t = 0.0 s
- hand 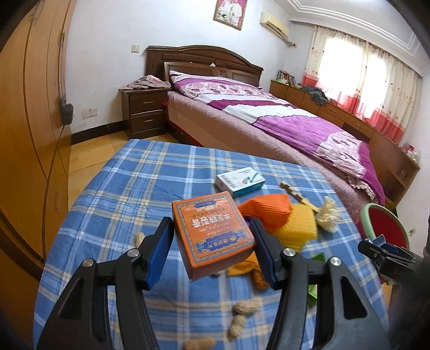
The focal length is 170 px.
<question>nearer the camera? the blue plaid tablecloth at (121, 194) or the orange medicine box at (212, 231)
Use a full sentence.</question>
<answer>Out of the blue plaid tablecloth at (121, 194) and the orange medicine box at (212, 231), closest to the camera is the orange medicine box.</answer>
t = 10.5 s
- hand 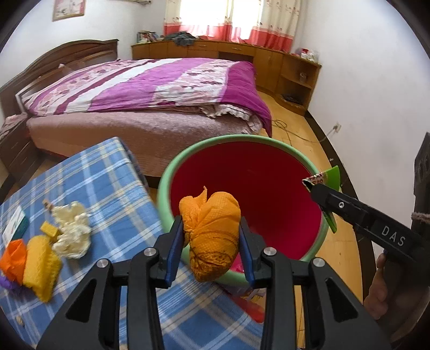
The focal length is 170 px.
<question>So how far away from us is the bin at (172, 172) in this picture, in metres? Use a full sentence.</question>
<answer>The image puts the bin at (172, 172) at a depth of 0.22 meters.</answer>
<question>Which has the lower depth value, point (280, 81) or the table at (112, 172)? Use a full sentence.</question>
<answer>In the depth comparison of point (280, 81) and the table at (112, 172), the closer one is the table at (112, 172).</answer>
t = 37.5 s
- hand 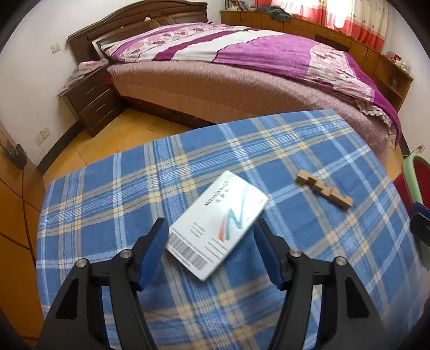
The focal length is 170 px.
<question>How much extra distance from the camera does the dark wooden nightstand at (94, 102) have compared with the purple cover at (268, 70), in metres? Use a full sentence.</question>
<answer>In this image, the dark wooden nightstand at (94, 102) is behind the purple cover at (268, 70) by roughly 0.46 meters.</answer>
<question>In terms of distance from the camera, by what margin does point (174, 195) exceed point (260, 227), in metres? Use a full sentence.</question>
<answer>Point (174, 195) is more remote from the camera than point (260, 227) by 0.06 meters.</answer>
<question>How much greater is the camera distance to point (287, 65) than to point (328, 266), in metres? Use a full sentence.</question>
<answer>Compared with point (328, 266), point (287, 65) is farther from the lens by 0.44 meters.</answer>
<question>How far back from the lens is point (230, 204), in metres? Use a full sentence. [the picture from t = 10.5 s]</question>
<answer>From where the picture was taken, point (230, 204) is about 0.11 meters away.</answer>
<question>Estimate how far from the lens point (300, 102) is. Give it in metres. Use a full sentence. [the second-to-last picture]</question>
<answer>Point (300, 102) sits 2.01 meters from the camera.</answer>
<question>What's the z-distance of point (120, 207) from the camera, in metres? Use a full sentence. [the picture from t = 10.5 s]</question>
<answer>The image puts point (120, 207) at a depth of 0.21 meters.</answer>
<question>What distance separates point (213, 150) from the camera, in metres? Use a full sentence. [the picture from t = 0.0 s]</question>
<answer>From the look of it, point (213, 150) is 0.41 meters from the camera.</answer>
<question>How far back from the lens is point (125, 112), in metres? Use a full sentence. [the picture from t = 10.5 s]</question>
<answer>Point (125, 112) is at a depth of 0.62 meters.</answer>
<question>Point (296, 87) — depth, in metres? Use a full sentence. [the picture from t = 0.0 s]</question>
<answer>The distance between the lens and point (296, 87) is 2.70 meters.</answer>
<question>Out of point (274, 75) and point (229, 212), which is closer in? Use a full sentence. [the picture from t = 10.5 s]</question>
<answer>Out of point (274, 75) and point (229, 212), closest to the camera is point (229, 212).</answer>
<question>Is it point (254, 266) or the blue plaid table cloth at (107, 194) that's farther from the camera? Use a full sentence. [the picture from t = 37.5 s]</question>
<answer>Comparing point (254, 266) with the blue plaid table cloth at (107, 194), the object at greater depth is the blue plaid table cloth at (107, 194).</answer>
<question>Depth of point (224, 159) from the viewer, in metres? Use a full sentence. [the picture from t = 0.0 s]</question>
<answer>From the lens, point (224, 159) is about 0.39 meters away.</answer>
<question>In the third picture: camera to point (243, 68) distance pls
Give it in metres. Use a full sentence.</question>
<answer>The image puts point (243, 68) at a depth of 0.58 meters.</answer>
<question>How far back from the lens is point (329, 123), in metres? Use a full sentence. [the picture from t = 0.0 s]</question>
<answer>Looking through the camera, point (329, 123) is about 1.62 meters away.</answer>
